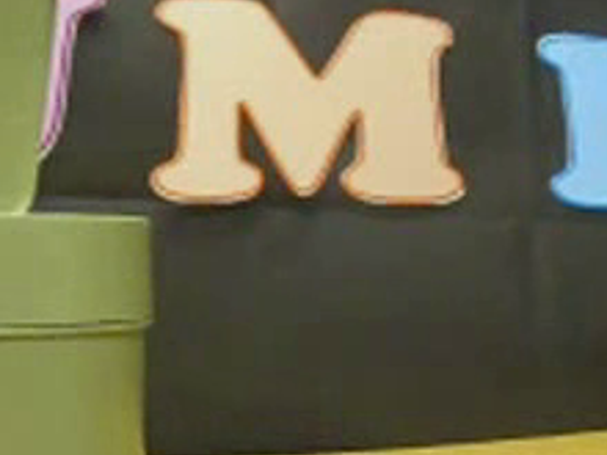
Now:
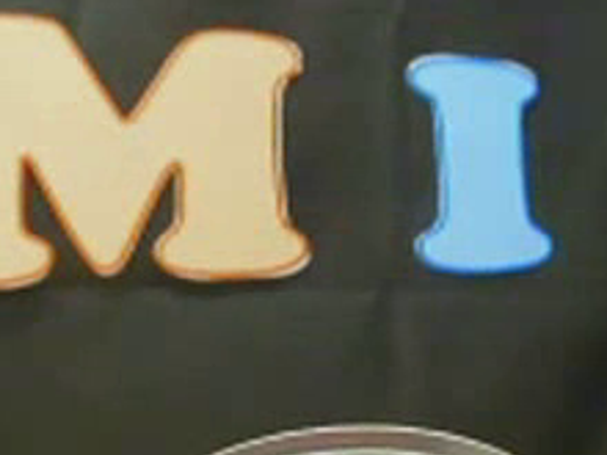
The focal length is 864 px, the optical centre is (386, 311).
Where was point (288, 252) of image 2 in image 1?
[447, 185]
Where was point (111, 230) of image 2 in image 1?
[308, 161]
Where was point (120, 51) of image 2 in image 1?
[309, 24]
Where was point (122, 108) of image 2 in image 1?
[314, 69]
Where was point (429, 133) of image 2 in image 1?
[558, 96]
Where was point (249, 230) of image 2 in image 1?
[416, 166]
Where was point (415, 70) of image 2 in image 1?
[544, 45]
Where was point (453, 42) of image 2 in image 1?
[574, 24]
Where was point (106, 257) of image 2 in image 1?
[303, 182]
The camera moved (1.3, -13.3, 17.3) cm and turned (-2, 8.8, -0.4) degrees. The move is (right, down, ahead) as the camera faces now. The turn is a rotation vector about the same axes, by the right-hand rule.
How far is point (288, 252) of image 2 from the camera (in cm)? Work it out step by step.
Same point in image 1: (447, 185)
Lens distortion: too large to triangulate
Depth by eye: about 78.0 cm
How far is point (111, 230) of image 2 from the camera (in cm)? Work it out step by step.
Same point in image 1: (308, 161)
Lens distortion: too large to triangulate
Depth by eye: about 70.3 cm
